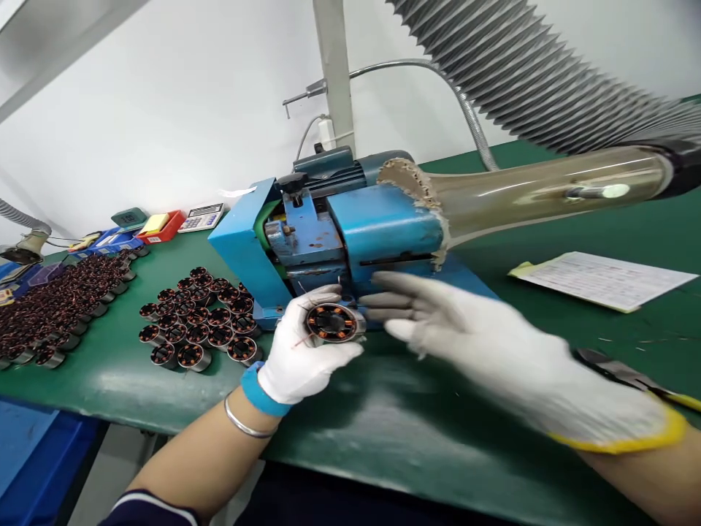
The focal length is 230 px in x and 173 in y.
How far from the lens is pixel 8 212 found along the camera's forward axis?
15.83 inches

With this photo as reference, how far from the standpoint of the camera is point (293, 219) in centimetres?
30.9

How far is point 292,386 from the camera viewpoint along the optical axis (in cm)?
20.9

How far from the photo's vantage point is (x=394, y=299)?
27.9 centimetres

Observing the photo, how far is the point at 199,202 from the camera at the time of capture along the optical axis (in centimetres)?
78.3

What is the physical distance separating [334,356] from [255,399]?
99mm

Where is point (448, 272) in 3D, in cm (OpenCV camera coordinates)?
(10.2, 1.4, 38.1)

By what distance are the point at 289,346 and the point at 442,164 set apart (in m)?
0.823

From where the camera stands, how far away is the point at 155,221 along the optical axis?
0.671 meters

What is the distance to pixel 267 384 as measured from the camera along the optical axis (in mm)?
217

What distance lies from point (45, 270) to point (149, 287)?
0.625m

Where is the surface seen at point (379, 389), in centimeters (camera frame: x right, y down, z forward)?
(3.7, 25.1, 42.2)

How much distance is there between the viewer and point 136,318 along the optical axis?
1.317 ft

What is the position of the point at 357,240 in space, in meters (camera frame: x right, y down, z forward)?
(0.005, -0.029, 0.258)

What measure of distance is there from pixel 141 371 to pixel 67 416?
23.1 cm

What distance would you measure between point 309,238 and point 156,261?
0.646 meters

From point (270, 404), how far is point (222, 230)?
22.9 cm

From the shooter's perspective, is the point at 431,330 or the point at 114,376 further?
the point at 114,376

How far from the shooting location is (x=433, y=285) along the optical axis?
263 mm
